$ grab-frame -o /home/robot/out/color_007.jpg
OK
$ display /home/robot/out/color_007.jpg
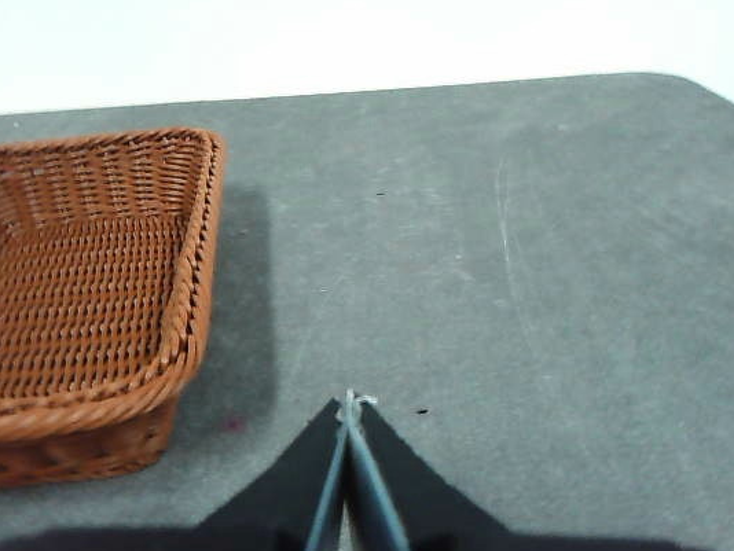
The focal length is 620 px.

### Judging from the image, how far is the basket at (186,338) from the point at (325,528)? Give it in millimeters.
The distance is about 166 millimeters.

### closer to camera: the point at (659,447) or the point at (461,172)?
I'd say the point at (659,447).

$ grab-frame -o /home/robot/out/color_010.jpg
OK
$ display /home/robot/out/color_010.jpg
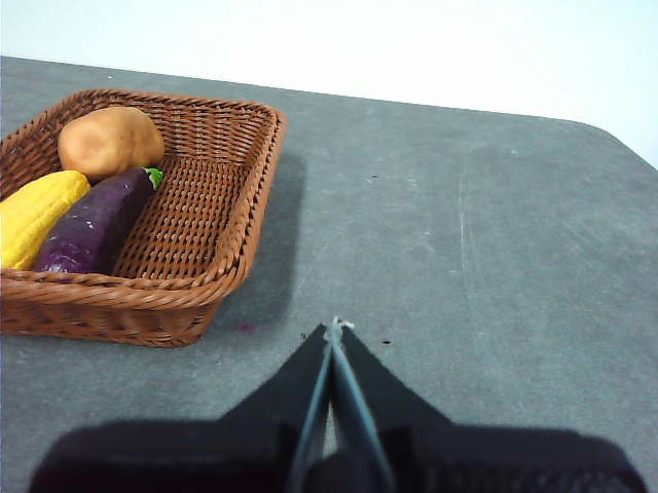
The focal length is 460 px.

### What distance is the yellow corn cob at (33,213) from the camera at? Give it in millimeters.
281 millimeters.

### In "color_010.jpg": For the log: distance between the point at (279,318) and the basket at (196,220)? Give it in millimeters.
My estimate is 119 millimeters.

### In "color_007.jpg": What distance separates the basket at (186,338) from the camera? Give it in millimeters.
Looks like 241 millimeters.

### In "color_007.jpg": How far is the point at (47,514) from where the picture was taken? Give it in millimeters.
Roughly 254 millimeters.

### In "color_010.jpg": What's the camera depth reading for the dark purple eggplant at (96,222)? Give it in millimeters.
Depth: 280 millimeters.

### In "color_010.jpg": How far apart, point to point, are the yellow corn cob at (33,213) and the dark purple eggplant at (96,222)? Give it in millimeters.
I get 39 millimeters.

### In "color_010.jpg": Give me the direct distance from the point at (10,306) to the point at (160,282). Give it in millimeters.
Around 84 millimeters, point to point.

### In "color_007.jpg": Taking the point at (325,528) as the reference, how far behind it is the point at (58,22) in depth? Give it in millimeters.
Around 576 millimeters, I think.

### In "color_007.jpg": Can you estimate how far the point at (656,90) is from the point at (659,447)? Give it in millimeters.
It comes to 530 millimeters.

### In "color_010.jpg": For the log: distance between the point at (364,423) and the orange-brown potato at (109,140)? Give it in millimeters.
They're about 344 millimeters apart.

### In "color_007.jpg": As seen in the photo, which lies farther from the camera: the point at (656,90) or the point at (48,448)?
My answer is the point at (656,90).

